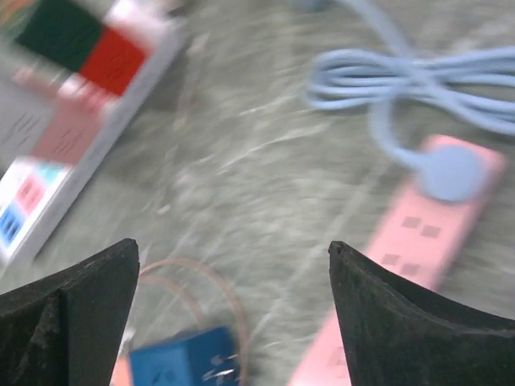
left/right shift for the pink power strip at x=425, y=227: right by 11.9 centimeters
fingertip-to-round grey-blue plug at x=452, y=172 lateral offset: right by 13.1 centimeters
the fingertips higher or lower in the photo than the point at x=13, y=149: lower
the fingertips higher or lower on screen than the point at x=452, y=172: lower
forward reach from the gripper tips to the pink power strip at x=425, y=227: 5.5 centimeters
